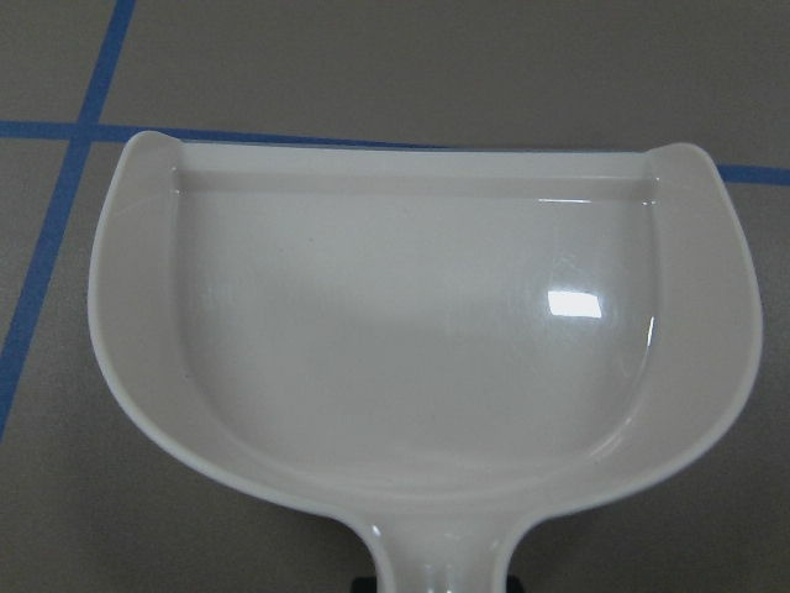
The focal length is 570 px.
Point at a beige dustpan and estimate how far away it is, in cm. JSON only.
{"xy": [409, 335], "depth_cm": 22.8}
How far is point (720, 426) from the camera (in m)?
0.180
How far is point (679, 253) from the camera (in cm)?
23.8
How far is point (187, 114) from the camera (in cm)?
27.6
